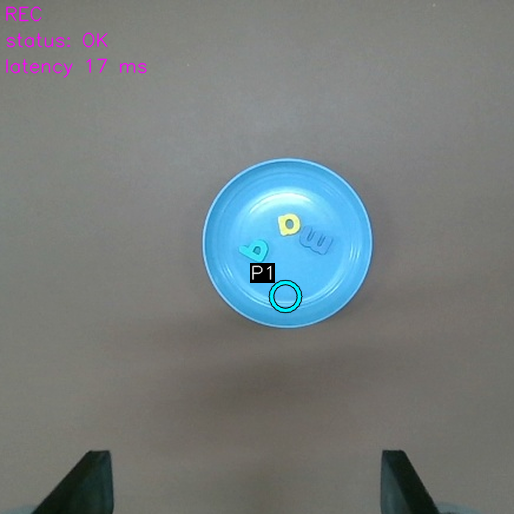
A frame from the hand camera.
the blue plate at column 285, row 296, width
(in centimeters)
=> 19.8 cm
